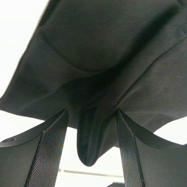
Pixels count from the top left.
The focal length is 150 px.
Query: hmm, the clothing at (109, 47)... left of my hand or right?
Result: Right
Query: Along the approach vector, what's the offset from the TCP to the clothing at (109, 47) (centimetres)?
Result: 1.6 cm
